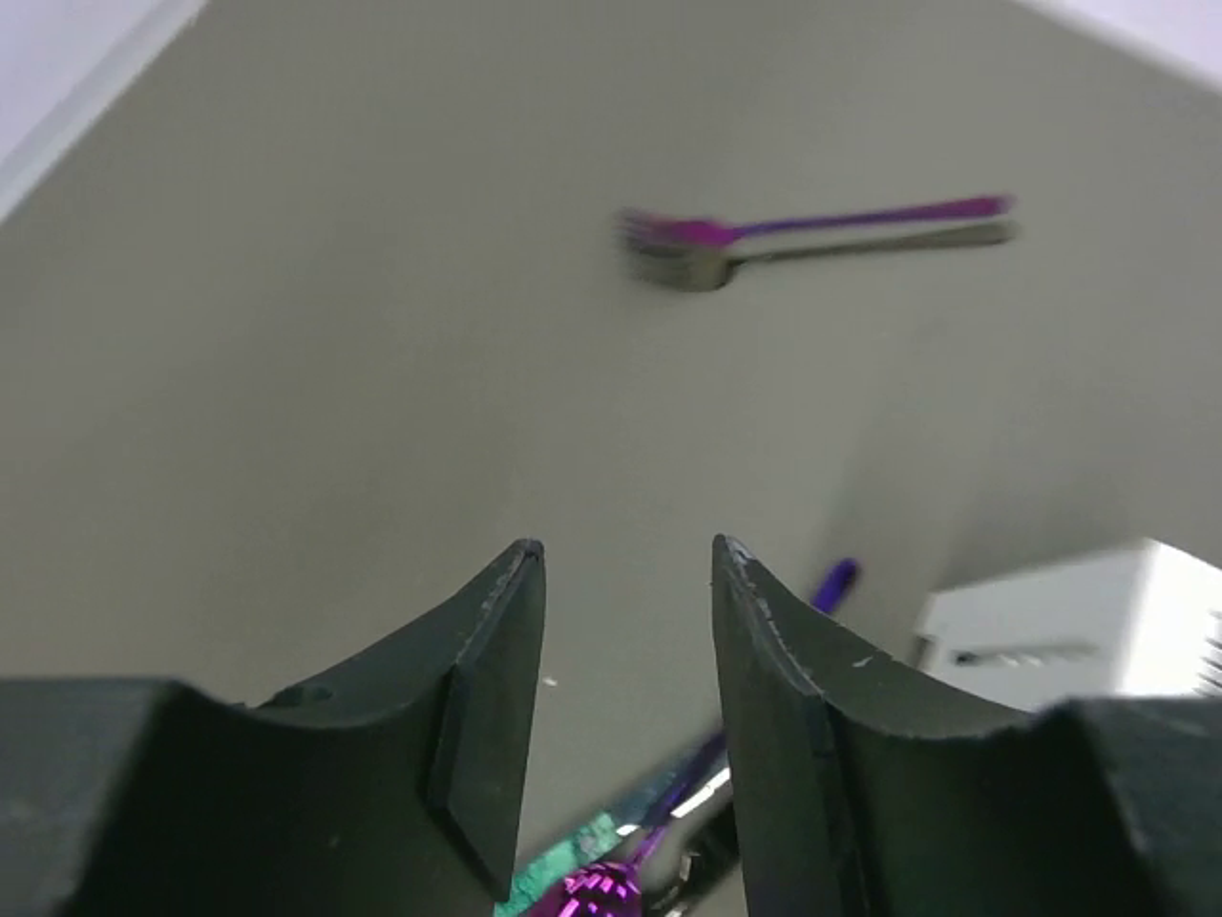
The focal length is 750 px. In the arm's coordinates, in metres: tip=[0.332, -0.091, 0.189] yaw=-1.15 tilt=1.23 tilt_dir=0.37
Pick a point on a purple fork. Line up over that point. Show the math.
Purple fork: at (715, 234)
Spot straight below the gripper: (570, 647)
Gap right in the image ≈ 0.067 m
Gap up in the image ≈ 0.202 m
Image right, in the arm's axes = (cos(yaw), sin(yaw)) = (cos(-1.15), sin(-1.15)) = (0.408, -0.913)
Image up, in the arm's axes = (-sin(yaw), cos(yaw)) = (0.913, 0.408)
Move = gap right * image right + gap up * image up = 0.067 * (0.408, -0.913) + 0.202 * (0.913, 0.408) = (0.212, 0.021) m
New position = tip + move = (0.332, -0.091) + (0.212, 0.021) = (0.544, -0.070) m
Distance to move = sqrt(0.212^2 + 0.021^2) = 0.213 m
Lined up to begin with (within 0.02 m)? 0.213 >= 0.02, so no
